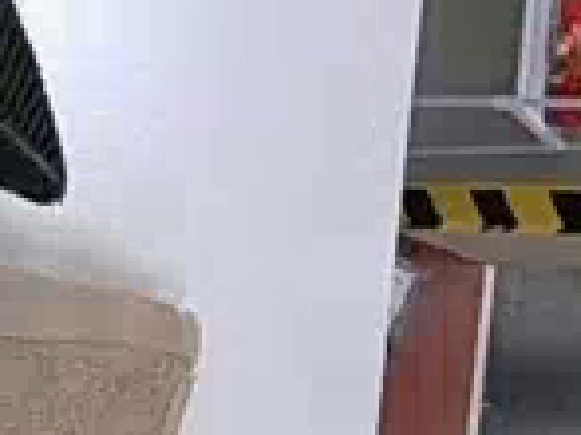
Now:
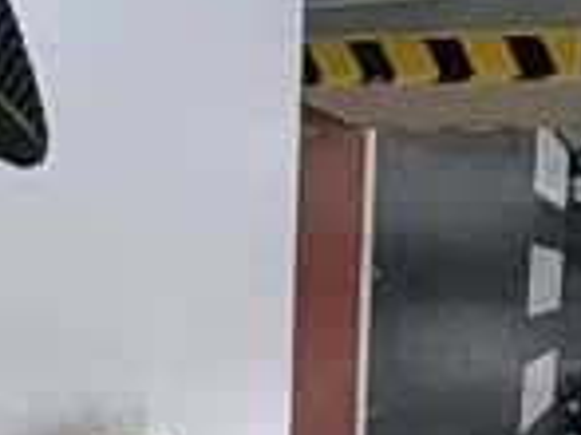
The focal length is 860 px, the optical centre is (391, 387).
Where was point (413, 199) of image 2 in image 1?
[529, 327]
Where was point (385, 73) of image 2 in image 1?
[506, 222]
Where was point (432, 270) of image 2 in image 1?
[544, 400]
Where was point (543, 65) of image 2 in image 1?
out of view
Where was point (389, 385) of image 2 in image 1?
out of view
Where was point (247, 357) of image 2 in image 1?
out of view
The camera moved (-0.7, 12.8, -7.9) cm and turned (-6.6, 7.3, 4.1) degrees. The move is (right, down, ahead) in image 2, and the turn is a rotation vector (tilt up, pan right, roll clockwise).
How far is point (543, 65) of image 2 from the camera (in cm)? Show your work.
Same point in image 1: out of view, so can't triangulate
Estimated depth ≈ 190.5 cm
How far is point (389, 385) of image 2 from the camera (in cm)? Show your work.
Same point in image 1: out of view, so can't triangulate
Estimated depth ≈ 349.2 cm
